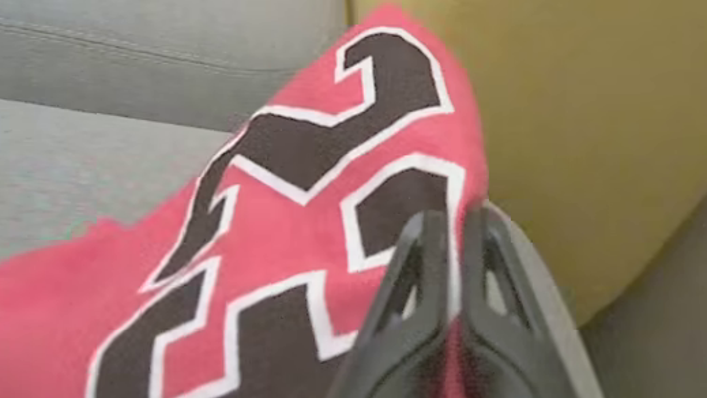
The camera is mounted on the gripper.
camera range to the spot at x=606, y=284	57.6 cm
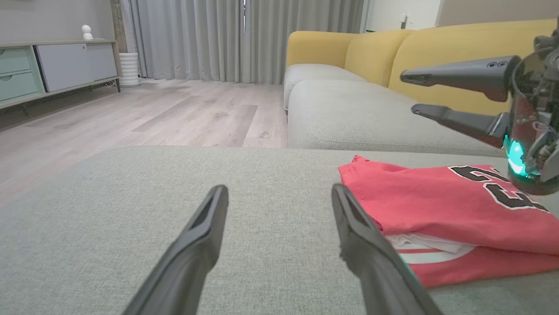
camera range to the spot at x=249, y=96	275.7 cm
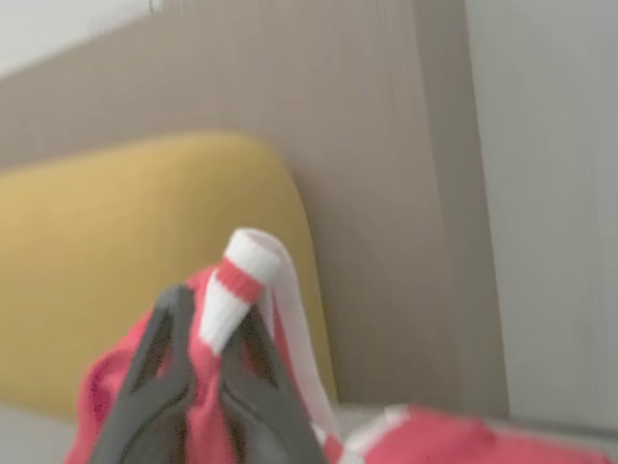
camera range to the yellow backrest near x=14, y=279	76.2 cm
